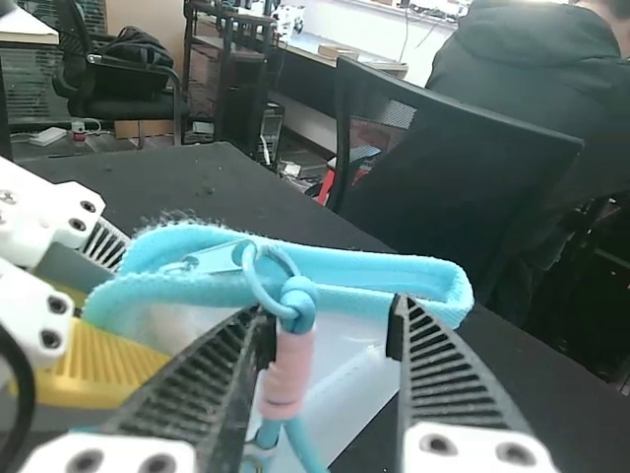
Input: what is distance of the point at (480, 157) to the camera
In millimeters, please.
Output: Its depth is about 712 millimeters.
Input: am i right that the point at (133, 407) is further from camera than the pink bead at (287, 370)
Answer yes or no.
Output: no
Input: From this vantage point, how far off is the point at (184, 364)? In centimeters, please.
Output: 9.3 centimeters.
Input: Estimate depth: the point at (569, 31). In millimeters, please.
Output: Around 735 millimeters.
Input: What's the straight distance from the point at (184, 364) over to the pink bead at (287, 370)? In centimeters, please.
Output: Just about 5.0 centimeters.
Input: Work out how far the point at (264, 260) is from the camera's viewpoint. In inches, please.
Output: The depth is 5.5 inches.
